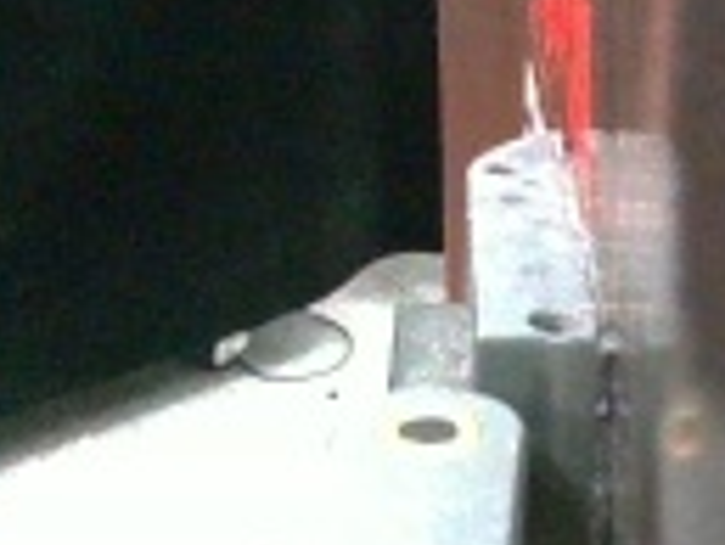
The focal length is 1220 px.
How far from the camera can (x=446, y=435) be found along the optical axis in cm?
8.0

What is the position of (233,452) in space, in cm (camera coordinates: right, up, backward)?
(-15.8, -22.4, -159.9)

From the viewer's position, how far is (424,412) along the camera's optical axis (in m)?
0.080

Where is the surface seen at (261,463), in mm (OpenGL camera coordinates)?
(-121, -236, -1579)

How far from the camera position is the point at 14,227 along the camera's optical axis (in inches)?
56.82

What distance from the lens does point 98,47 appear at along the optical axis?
55.32 inches

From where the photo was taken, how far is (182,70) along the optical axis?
1481mm

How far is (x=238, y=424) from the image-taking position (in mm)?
1657

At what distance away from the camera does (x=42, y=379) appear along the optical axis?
1.568 metres

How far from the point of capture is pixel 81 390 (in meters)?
1.603

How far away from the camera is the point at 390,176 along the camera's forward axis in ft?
5.640
